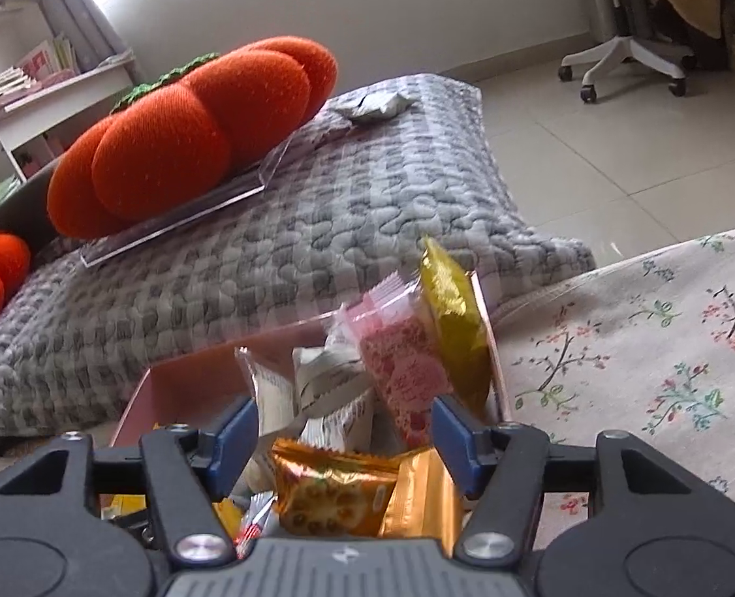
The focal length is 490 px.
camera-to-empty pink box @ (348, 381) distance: No empty pink box visible.
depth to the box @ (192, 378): 340 mm.
